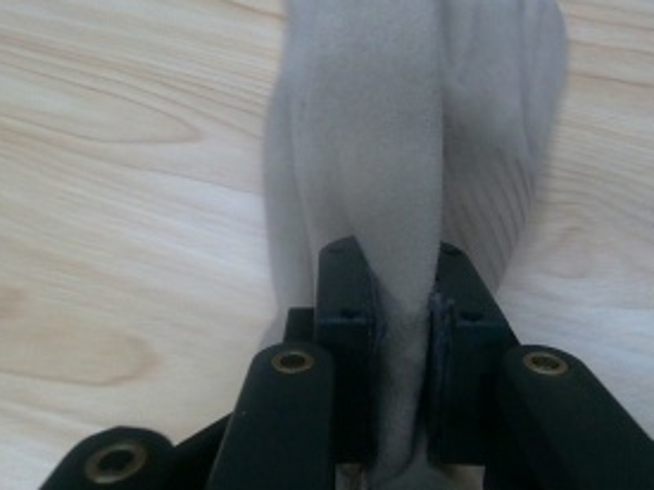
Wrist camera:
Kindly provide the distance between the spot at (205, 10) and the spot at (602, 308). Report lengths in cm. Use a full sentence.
The estimated distance from the spot at (602, 308) to the spot at (205, 10) is 14.8 cm.
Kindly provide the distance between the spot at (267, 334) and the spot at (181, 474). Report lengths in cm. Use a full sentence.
The estimated distance from the spot at (181, 474) to the spot at (267, 334) is 6.5 cm.
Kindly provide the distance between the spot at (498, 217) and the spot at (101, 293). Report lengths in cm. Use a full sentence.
The estimated distance from the spot at (101, 293) to the spot at (498, 217) is 10.1 cm.
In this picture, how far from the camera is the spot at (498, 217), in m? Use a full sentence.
The camera sees the spot at (498, 217) at a depth of 0.109 m.
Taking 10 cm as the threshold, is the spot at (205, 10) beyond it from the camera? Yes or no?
Yes
